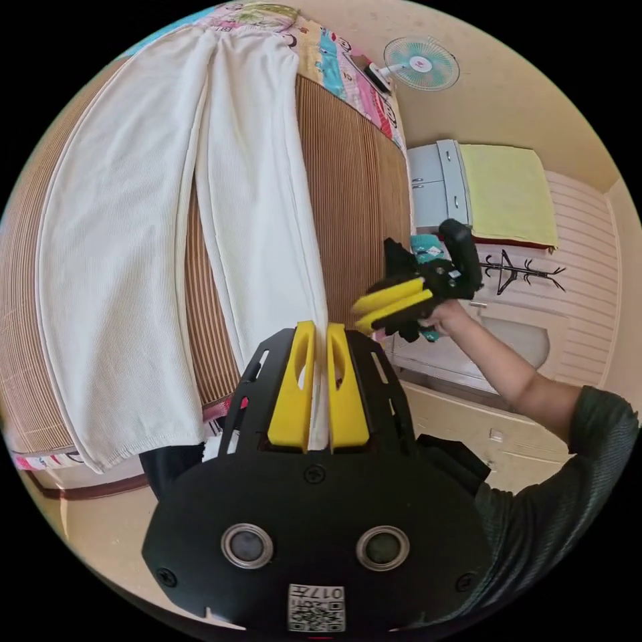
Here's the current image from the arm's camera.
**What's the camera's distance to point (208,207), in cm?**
18.9 centimetres.

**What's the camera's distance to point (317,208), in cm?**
33.0 centimetres.

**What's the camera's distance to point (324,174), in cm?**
32.1 centimetres.

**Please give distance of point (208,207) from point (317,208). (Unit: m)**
0.213 metres.

